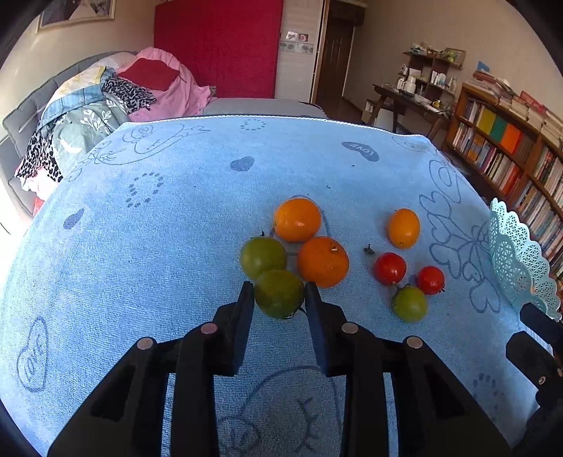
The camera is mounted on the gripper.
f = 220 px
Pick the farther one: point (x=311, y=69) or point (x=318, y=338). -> point (x=311, y=69)
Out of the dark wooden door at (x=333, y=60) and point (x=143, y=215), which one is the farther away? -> dark wooden door at (x=333, y=60)
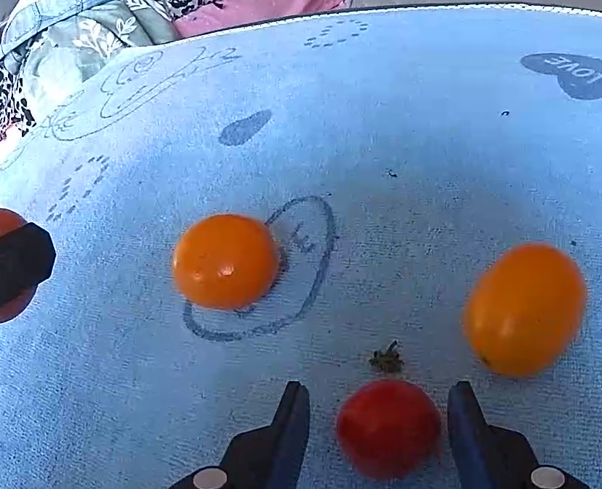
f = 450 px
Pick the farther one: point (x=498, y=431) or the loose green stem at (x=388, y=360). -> loose green stem at (x=388, y=360)
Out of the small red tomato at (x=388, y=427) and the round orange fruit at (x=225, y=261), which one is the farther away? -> round orange fruit
